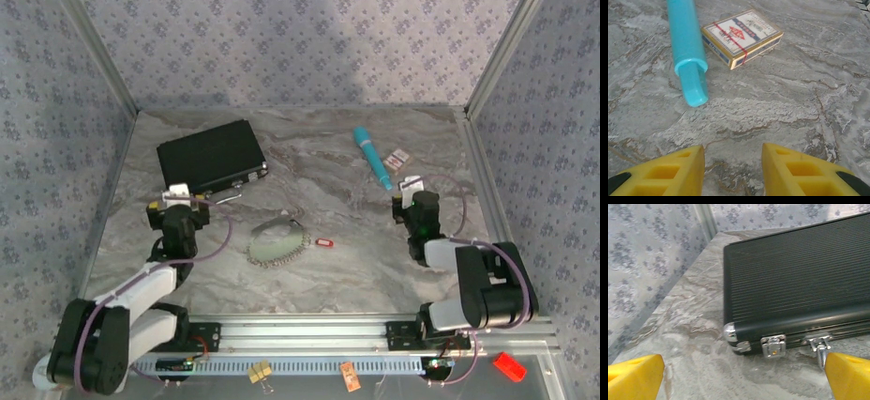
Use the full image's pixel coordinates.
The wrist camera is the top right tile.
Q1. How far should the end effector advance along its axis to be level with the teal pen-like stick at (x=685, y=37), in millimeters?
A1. 111 mm

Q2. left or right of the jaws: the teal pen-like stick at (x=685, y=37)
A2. left

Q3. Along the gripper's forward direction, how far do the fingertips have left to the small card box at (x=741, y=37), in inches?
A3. 5.7 in

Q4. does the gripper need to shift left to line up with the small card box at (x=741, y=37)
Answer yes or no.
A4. no

